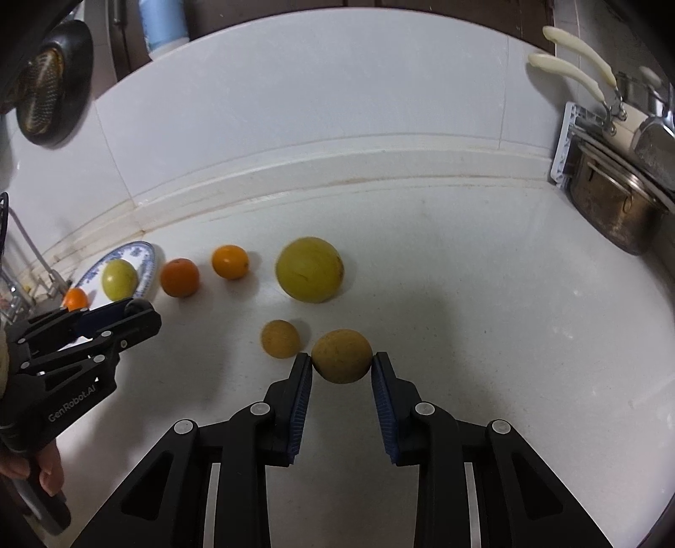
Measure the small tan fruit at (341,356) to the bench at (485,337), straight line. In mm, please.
116
